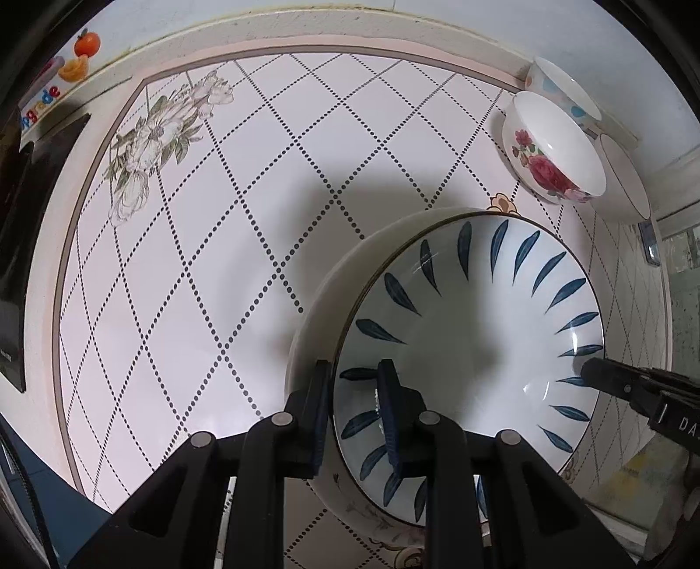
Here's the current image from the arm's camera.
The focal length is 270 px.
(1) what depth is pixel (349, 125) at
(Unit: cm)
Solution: 18.8cm.
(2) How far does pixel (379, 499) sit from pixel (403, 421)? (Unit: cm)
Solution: 6.2cm.
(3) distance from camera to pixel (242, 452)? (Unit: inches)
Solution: 2.3in.
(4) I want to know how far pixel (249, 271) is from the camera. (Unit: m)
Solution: 0.164m.
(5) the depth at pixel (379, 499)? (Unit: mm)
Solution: 99mm.
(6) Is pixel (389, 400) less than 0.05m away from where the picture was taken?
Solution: No.
